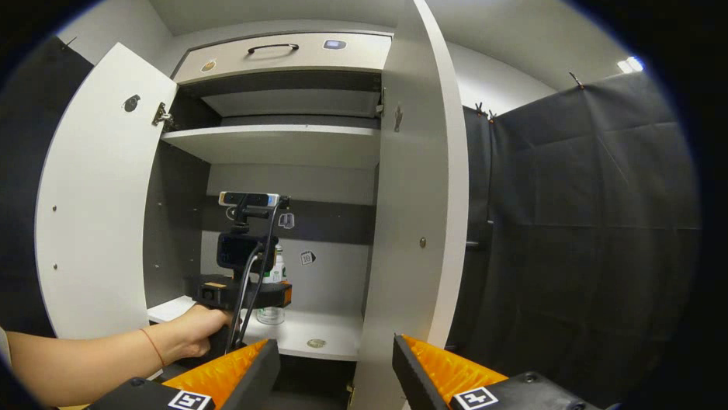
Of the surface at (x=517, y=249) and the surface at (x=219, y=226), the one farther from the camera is the surface at (x=517, y=249).
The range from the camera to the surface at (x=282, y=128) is 17 inches.
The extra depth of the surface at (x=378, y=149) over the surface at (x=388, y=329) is 11 inches.
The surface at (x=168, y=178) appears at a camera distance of 18 inches.
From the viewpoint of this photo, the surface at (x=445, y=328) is 5 inches away.
